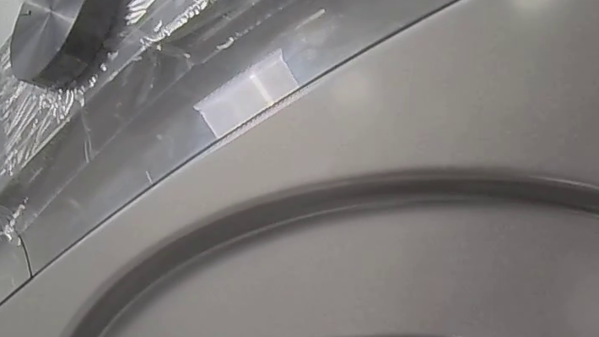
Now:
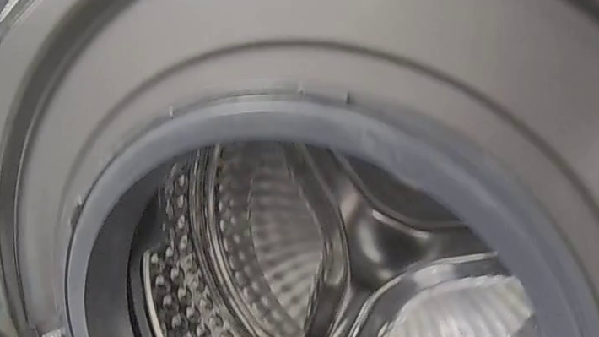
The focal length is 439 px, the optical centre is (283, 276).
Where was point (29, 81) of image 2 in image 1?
[71, 333]
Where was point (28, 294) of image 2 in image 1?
out of view
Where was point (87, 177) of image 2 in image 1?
out of view
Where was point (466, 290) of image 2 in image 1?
out of view
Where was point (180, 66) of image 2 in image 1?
out of view
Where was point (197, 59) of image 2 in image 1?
out of view
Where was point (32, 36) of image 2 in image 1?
[73, 284]
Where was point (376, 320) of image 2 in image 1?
out of view
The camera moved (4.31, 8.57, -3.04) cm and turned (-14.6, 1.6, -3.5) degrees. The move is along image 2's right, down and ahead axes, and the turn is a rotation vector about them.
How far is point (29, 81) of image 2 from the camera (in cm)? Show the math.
In image 1: (71, 333)
Lens distortion: too large to triangulate
Estimated depth ≈ 22.3 cm
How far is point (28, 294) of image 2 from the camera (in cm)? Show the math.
In image 1: out of view, so can't triangulate
Estimated depth ≈ 31.8 cm
